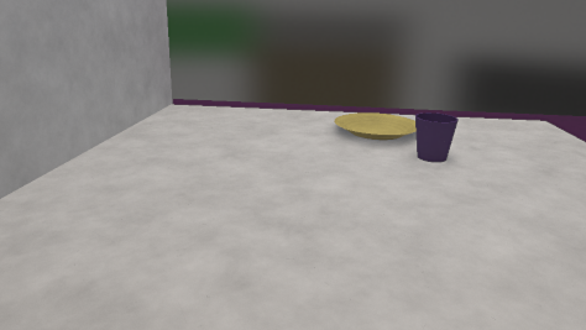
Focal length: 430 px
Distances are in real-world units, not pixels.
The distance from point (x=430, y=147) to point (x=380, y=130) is 21.9 centimeters.
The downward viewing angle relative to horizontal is 20 deg.
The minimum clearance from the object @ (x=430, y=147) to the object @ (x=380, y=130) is 5.9 centimeters.
